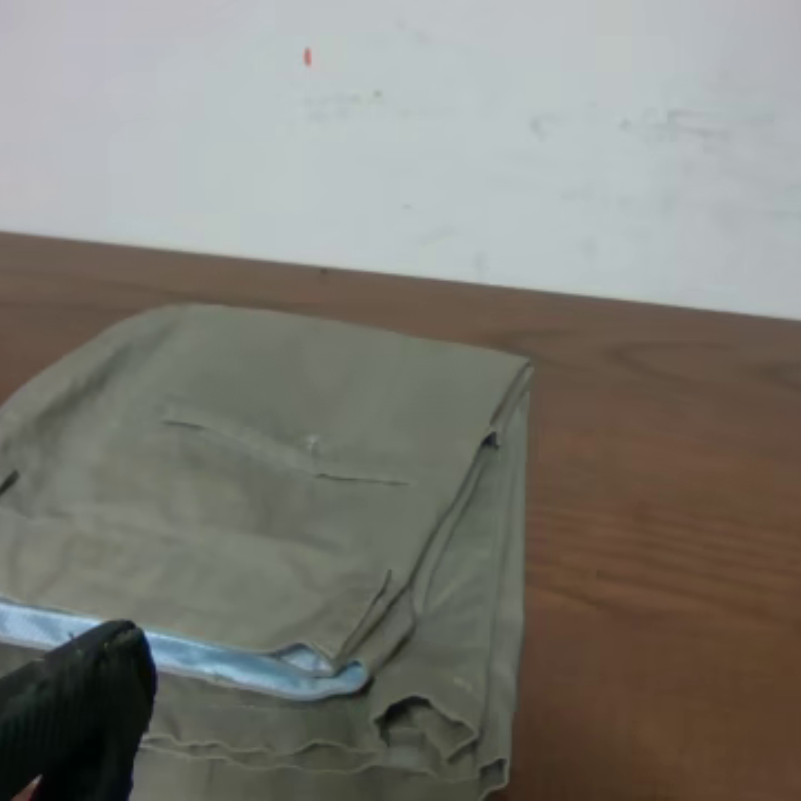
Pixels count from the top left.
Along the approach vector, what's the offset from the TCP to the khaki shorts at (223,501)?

I'd say 19.2 cm.

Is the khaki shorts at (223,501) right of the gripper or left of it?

The khaki shorts at (223,501)? left.

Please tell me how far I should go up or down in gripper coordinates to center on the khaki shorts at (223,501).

Move 10.5 cm down.

